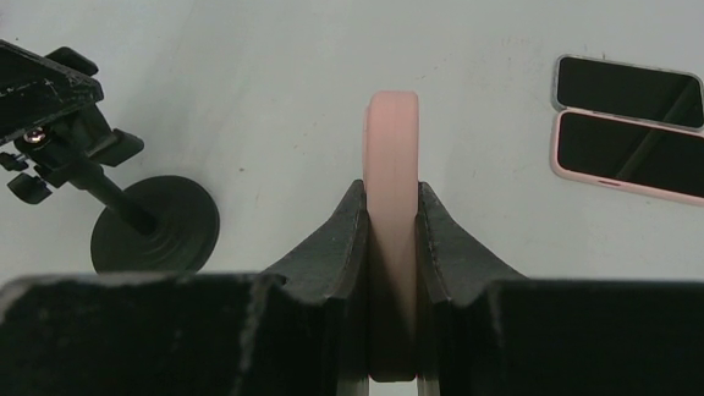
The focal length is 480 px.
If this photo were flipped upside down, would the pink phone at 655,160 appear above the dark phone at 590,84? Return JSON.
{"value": "yes"}

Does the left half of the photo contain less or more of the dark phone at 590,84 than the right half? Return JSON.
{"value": "less"}

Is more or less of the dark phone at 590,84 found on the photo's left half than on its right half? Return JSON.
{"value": "less"}

